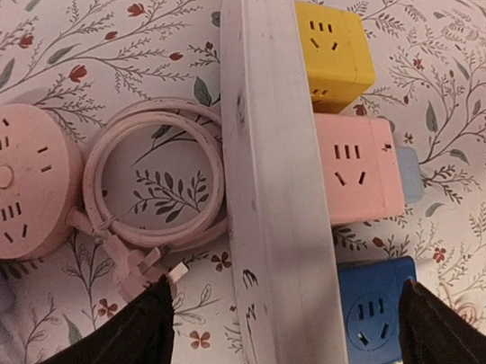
Q1. If this photo were turned upside down, which would then appear higher in it: the plug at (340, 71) or the white power strip?
A1. The white power strip

Q2. Consider two claims. First: the white power strip is farther from the lens than the plug. Second: the plug is farther from the lens than the white power strip. Which one is wrong, the first claim or the second claim?
A2. The first claim

Q3. A gripper starting at the camera moves straight at a fixed speed. Which of the white power strip or the plug takes more time to reach?
A3. The plug

